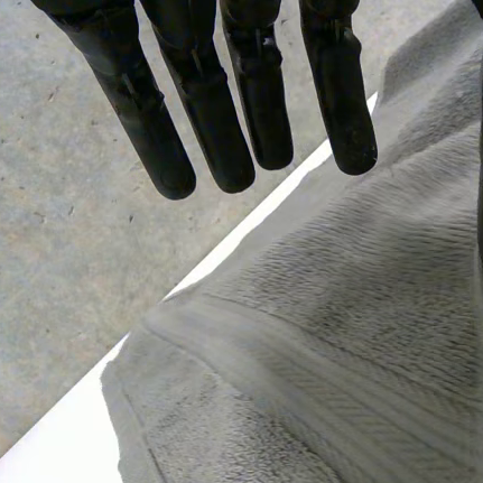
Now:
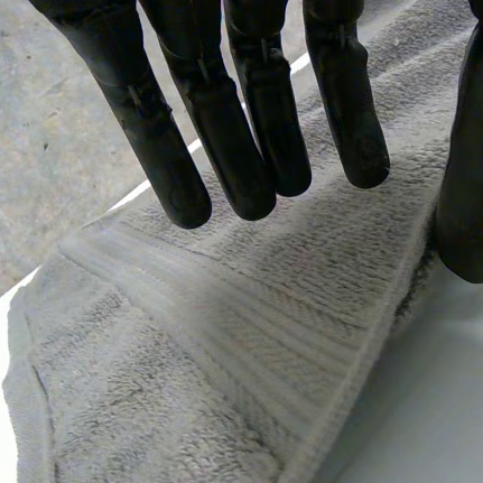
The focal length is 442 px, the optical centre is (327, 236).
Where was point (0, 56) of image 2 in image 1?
[91, 142]
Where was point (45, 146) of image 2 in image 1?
[130, 218]
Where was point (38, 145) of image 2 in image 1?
[125, 218]
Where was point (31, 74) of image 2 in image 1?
[118, 155]
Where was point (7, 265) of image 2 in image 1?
[100, 333]
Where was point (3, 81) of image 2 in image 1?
[94, 164]
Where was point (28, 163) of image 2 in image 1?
[116, 235]
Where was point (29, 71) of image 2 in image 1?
[116, 152]
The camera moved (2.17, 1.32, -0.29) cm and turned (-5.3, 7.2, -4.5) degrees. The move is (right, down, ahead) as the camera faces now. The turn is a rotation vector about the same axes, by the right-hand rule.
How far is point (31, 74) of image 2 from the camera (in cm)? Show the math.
Match in image 1: (118, 155)
Lens distortion: small
Corrected for the turn = (118, 155) rotated by (5.3, -7.2, 4.5) degrees = (49, 84)
Shift in x = 49 - 31 = 18 px
Pixels from centre = 49 - 327 = -278 px
Depth = (focal length * move right - pixels from centre * move ahead) / shift = (442 * 2.17 - (-278) * (-0.29)) / 18 = (959.14 - 80.62) / 18 = 878.52 / 18 = 48.8 cm
